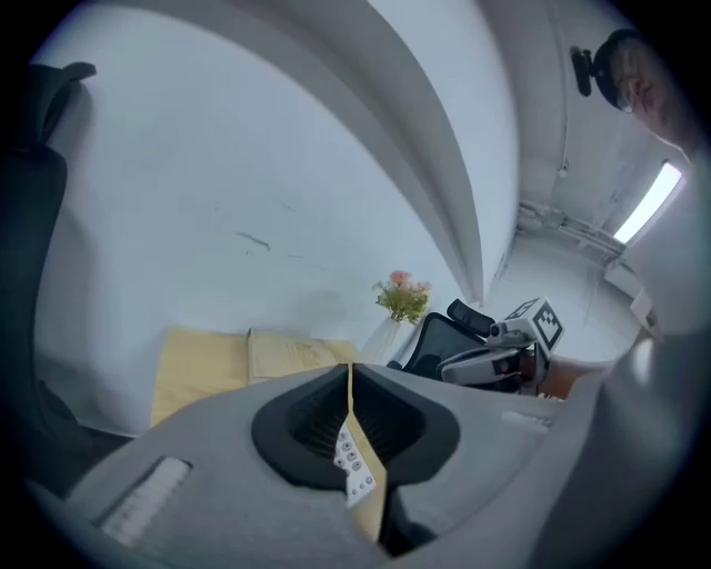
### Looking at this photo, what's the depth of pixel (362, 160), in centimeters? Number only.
39.9

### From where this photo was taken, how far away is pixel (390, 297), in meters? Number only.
0.449

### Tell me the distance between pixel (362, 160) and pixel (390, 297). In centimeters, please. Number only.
38.4

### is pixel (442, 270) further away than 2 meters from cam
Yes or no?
No

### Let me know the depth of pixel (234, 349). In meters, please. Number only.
0.335

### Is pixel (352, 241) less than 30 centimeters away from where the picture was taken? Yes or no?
No

